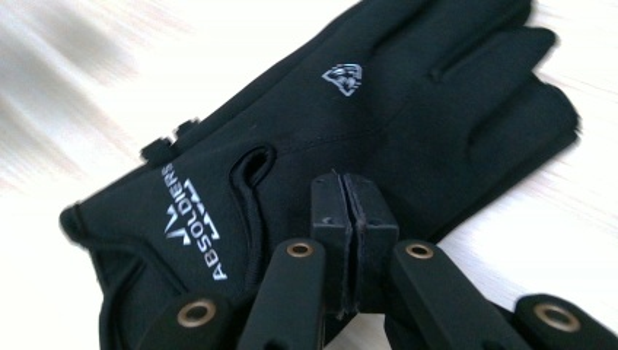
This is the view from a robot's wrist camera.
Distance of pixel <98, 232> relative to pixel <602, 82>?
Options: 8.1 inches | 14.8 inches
8.1 inches
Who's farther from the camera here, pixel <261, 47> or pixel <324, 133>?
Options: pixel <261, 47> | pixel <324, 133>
pixel <261, 47>
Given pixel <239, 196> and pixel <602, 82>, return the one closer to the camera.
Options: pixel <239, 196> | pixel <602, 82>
pixel <239, 196>
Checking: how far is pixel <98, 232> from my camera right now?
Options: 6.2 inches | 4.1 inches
4.1 inches
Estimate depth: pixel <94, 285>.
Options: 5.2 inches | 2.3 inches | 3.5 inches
5.2 inches
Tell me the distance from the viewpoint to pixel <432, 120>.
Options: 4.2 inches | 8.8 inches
4.2 inches
